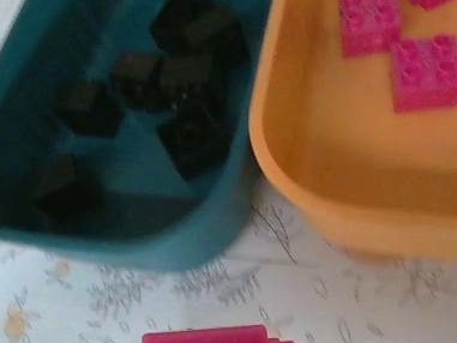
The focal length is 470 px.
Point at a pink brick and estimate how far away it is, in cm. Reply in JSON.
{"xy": [427, 71], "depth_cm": 23.4}
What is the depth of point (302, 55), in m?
0.252
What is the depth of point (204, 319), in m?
0.242
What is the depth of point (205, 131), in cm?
26.0
